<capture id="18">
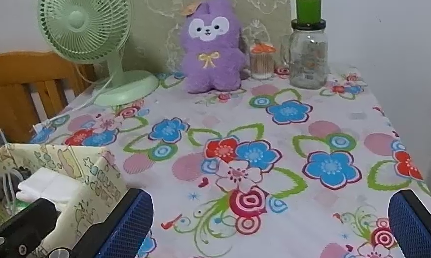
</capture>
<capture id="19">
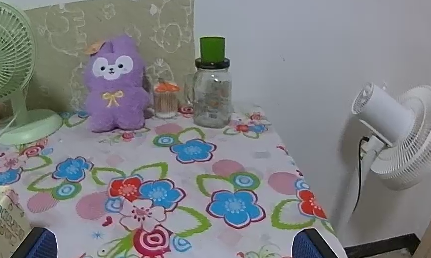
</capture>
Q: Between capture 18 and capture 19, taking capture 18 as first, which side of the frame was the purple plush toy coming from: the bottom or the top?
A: the top
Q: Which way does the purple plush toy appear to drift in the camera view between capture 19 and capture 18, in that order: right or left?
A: right
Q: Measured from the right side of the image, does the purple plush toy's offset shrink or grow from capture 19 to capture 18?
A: shrink
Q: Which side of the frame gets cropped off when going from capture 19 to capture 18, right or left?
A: right
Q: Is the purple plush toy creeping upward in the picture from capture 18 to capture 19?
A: no
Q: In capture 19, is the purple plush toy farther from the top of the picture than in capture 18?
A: yes
